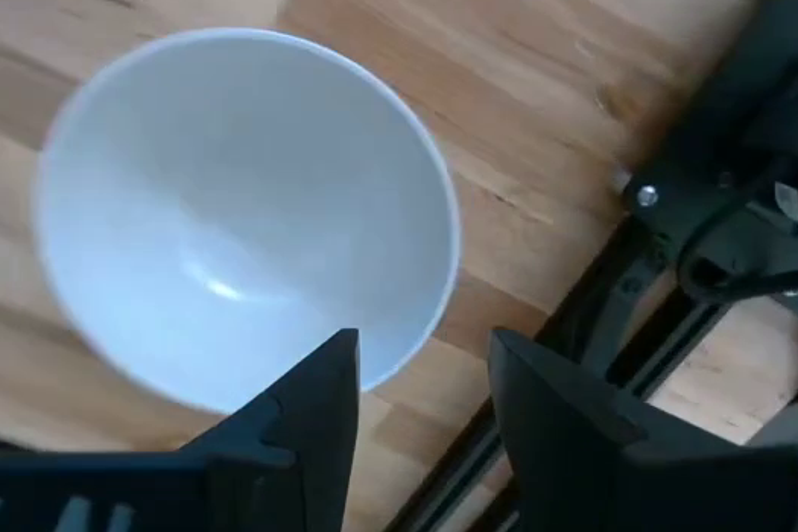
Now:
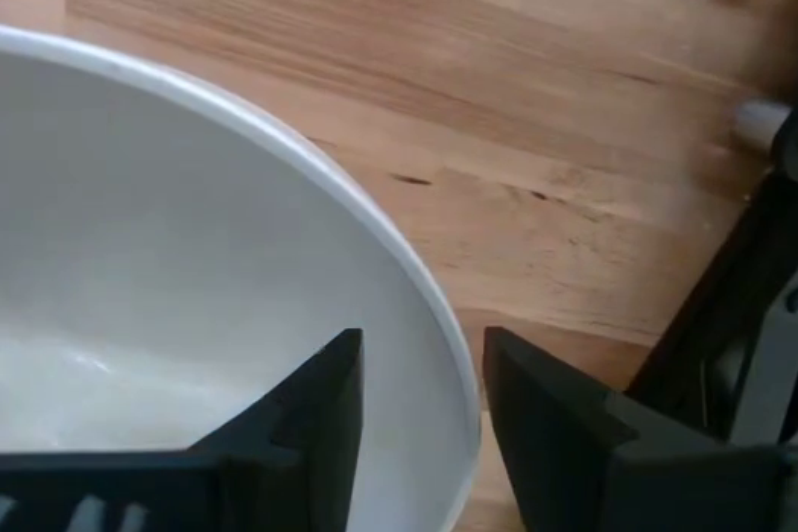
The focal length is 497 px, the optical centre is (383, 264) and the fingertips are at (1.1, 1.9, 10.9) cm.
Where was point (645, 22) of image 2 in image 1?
[571, 115]
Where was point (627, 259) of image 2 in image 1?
[542, 250]
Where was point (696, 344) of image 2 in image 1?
[574, 312]
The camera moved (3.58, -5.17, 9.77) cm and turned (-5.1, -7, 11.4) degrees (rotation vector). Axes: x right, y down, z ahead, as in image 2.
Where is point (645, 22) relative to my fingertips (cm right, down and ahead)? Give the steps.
Same point in image 1: (571, 115)
Lens distortion: small
Corrected for the turn = (571, 115) rotated by (5.1, 7, -11.4) degrees = (610, 12)
Parallax in x = 610 − 645 = -35 px
Pixels from centre = 610 − 383 = 227 px
Depth = (focal length × move right − pixels from centre × move ahead) / parallax = (497 × 3.58 − 227 × 9.77) / (-35) = (1779.26 − 2217.79) / (-35) = -438.53 / (-35) = 12.5 cm
Right of the camera = (x − centre x) × depth / focal length = (645 − 383) × 12.5 / 497 = 6.6 cm
Down from the camera = (y − centre y) × depth / focal length = (22 − 264) × 12.5 / 497 = -6.1 cm
Offset = (right, down, depth) − fingertips = (6.6, -6.1, 12.5) − (1.1, 1.9, 10.9) = (5.5, -8.0, 1.6) cm
Between the fingers? no
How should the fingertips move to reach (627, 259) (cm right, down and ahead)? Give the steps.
Same point in image 1: (542, 250)
Lens distortion: small
Corrected for the turn = (542, 250) rotated by (5.1, 7, -11.4) degrees = (603, 165)
Parallax in y = 165 − 259 = -94 px
Pixels from centre = 165 − 264 = -99 px
Depth = (focal length × move down − pixels from centre × move ahead) / parallax = (497 × (-5.17) − (-99) × 9.77) / (-94) = (-2569.49 − (-967.23)) / (-94) = -1602.26 / (-94) = 17.0 cm
Right of the camera = (x − centre x) × depth / focal length = (627 − 383) × 17.0 / 497 = 8.3 cm
Down from the camera = (y − centre y) × depth / focal length = (259 − 264) × 17.0 / 497 = -0.2 cm
Offset = (right, down, depth) − fingertips = (8.3, -0.2, 17.0) − (1.1, 1.9, 10.9) = (7.2, -2.1, 6.1) cm
Between the fingers? no
